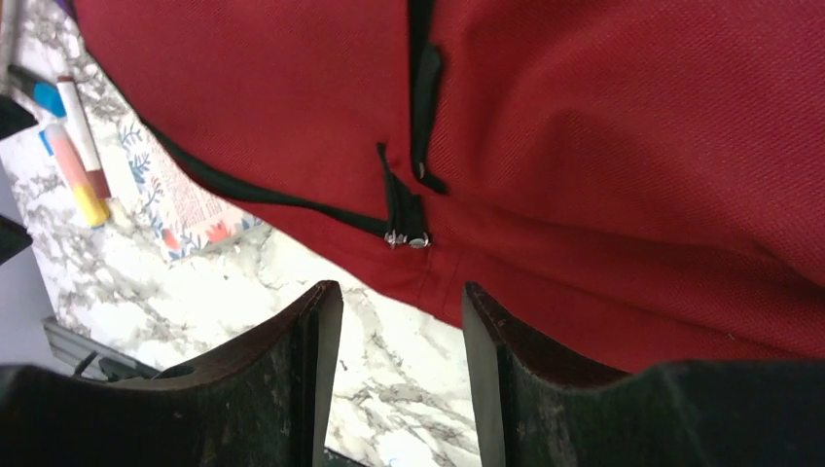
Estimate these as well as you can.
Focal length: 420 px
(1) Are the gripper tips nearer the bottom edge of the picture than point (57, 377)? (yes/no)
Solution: No.
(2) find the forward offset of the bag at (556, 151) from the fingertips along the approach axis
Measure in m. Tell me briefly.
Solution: Something like 0.029 meters.
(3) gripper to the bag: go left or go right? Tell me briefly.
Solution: right
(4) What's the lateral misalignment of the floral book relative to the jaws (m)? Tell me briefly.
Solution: Close to 0.165 meters left.
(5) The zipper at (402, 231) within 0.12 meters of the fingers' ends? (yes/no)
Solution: Yes.
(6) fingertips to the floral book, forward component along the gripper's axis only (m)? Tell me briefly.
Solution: About 0.139 meters, forward only.
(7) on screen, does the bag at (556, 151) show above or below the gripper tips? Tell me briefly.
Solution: In the image, the bag at (556, 151) is above the gripper tips.
